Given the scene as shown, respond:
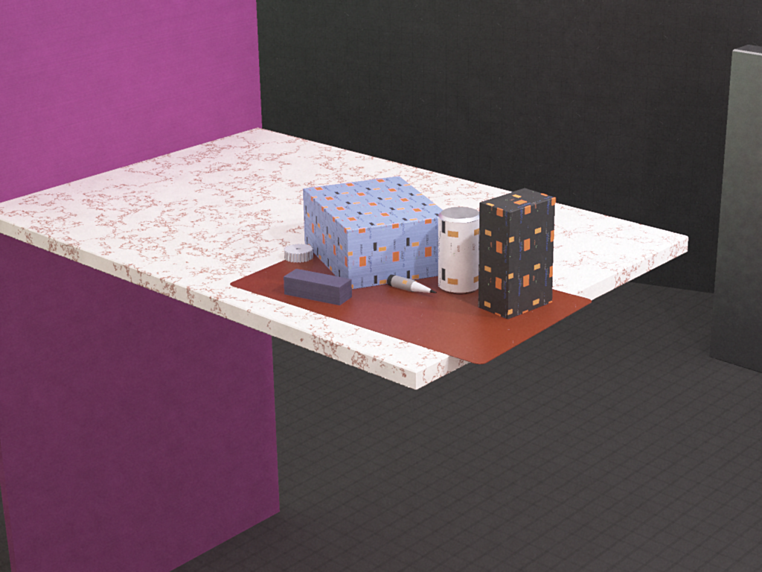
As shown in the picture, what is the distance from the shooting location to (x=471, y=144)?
486.6 centimetres

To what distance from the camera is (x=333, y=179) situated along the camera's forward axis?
2.79 m

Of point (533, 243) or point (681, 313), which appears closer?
point (533, 243)

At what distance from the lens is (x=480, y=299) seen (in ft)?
7.19

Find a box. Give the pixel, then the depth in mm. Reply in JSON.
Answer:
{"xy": [516, 252], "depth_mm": 2128}

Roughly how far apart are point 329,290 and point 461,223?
0.22m

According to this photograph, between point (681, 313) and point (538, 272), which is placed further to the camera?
point (681, 313)

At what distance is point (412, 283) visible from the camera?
2.25 meters

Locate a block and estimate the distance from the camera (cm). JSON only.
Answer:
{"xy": [318, 287], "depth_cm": 222.4}

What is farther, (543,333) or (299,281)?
(543,333)

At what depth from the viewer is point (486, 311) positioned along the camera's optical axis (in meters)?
2.19

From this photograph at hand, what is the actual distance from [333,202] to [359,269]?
15.0cm

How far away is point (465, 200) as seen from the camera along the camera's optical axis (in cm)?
266.6

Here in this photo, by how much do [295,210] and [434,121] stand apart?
232.0cm

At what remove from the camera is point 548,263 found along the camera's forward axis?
218.2 cm

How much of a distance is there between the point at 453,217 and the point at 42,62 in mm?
922

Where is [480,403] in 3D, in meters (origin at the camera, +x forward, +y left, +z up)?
(4.010, -0.271, -0.319)

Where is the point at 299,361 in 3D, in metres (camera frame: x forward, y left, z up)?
(4.278, 0.237, -0.220)

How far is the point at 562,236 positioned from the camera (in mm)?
2484
